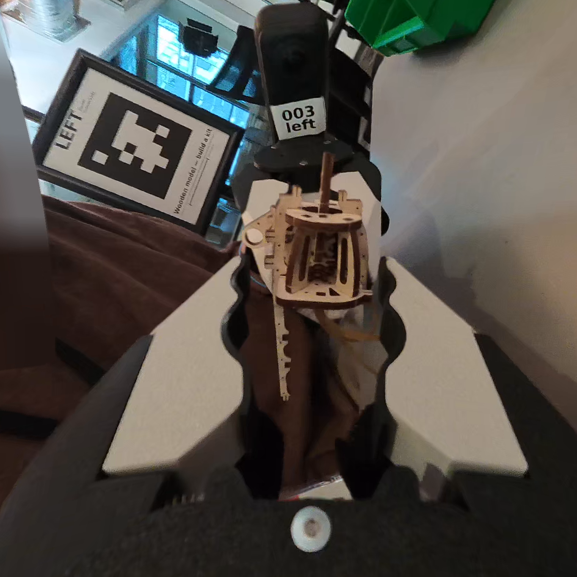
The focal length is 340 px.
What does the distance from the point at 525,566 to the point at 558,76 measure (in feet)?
0.837

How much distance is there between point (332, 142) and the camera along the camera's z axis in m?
0.262

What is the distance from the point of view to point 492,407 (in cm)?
6.8

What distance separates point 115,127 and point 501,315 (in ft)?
2.336

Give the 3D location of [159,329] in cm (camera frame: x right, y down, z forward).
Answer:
(-3.4, 1.1, 9.7)

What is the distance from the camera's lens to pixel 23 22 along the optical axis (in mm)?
3169

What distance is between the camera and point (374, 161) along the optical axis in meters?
0.458

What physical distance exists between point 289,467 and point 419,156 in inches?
12.81

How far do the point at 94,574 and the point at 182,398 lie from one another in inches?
1.27

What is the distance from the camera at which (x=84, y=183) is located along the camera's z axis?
64.0 cm

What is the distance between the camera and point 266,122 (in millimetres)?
4540

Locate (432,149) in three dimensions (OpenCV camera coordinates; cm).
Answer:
(13.8, -13.1, 31.2)

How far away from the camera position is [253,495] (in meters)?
0.271

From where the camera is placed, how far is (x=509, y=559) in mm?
43

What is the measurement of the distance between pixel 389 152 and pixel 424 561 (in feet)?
1.443

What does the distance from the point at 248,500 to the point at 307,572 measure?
0.051ft

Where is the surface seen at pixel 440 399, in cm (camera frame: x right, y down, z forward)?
(3.3, 2.4, 7.0)

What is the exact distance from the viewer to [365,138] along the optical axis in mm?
1273
